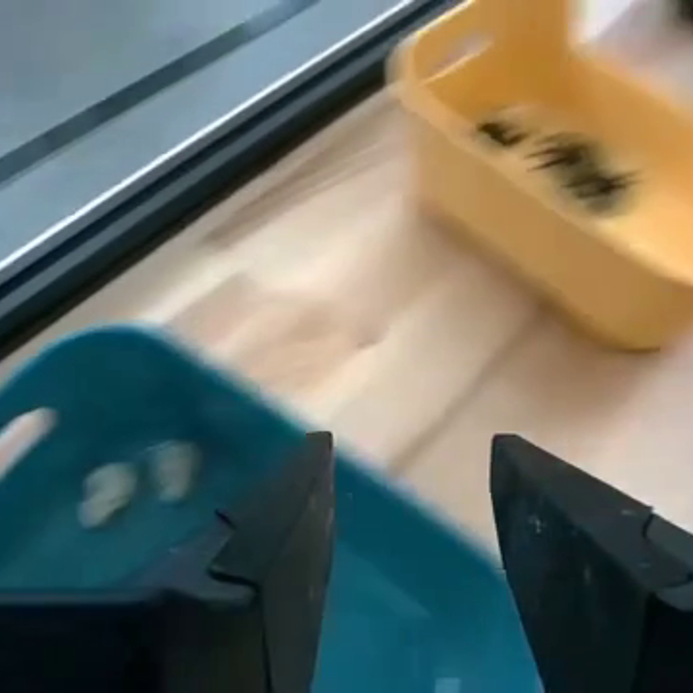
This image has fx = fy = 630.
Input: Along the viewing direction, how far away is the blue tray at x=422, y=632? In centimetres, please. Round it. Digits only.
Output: 19
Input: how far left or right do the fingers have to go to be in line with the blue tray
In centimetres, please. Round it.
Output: right by 1
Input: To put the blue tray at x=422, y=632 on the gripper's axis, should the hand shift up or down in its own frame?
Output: down
